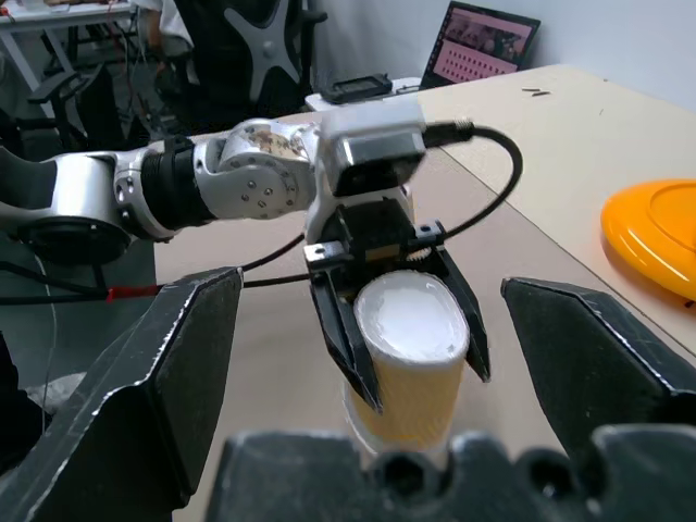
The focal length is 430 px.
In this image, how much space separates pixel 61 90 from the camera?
4.474 ft

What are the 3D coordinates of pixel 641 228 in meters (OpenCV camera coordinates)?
(0.274, -0.028, 0.390)

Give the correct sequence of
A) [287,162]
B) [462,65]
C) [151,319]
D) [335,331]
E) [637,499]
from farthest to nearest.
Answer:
[462,65]
[287,162]
[335,331]
[151,319]
[637,499]

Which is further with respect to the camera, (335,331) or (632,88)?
(632,88)

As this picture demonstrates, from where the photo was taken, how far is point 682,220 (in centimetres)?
38.9

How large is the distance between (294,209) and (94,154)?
0.148 metres

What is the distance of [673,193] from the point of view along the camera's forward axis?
0.424m

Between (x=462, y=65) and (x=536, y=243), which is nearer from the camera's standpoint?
(x=536, y=243)

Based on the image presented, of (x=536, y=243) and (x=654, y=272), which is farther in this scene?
(x=536, y=243)

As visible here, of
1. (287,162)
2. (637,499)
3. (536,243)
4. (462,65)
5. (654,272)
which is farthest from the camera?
(462,65)

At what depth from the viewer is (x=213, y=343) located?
0.080 meters

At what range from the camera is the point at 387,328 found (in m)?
0.205

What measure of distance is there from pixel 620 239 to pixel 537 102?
1.381ft

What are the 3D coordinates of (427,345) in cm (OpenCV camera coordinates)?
(3.9, 3.9, 19.6)

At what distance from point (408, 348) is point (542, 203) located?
374 millimetres

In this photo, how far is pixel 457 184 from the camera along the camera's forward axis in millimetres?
538

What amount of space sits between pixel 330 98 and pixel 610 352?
3.838 ft

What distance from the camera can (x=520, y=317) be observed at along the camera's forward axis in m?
0.097

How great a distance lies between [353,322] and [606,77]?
31.02 inches

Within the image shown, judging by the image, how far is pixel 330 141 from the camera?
0.619ft

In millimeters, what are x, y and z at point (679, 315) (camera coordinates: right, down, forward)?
(283, 48, 357)

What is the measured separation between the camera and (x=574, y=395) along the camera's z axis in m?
0.076

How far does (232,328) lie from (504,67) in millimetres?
997
